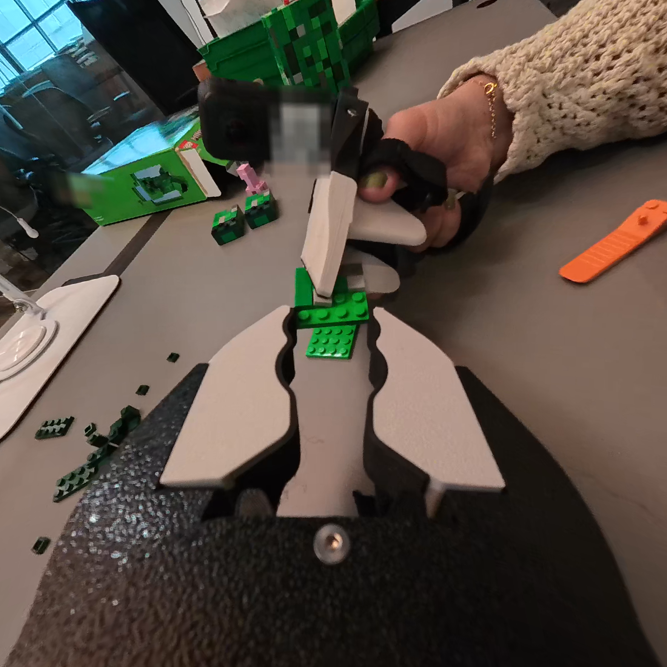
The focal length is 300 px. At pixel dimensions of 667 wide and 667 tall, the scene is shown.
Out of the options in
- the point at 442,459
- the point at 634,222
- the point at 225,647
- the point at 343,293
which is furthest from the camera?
the point at 634,222

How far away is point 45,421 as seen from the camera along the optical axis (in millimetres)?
261

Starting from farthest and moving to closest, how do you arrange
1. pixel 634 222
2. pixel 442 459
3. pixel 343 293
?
pixel 634 222, pixel 343 293, pixel 442 459

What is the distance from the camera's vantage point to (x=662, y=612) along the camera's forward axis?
0.102 m

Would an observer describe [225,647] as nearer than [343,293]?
Yes

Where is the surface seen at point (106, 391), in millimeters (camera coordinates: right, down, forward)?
(-200, 50, 266)

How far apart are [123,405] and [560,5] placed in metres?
3.689

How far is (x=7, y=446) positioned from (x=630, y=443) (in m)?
0.438

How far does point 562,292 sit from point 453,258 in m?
0.072

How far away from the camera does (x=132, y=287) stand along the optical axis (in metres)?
0.369

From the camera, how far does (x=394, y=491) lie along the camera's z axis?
74 mm

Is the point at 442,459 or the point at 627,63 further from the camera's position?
the point at 627,63

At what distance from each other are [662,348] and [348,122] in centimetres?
18.5

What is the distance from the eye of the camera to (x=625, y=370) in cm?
14.7

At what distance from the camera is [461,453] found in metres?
0.069

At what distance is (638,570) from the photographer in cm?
10.9

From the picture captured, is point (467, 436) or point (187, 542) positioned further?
point (467, 436)

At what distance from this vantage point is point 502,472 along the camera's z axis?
6.5 cm

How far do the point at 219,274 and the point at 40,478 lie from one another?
0.221 m

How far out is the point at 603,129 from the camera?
8.46 inches

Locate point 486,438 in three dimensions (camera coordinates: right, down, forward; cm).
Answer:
(3.6, 2.5, 7.2)

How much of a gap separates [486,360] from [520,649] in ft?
0.483

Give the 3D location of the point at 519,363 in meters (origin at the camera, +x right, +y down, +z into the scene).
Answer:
(0.100, 0.016, 0.165)
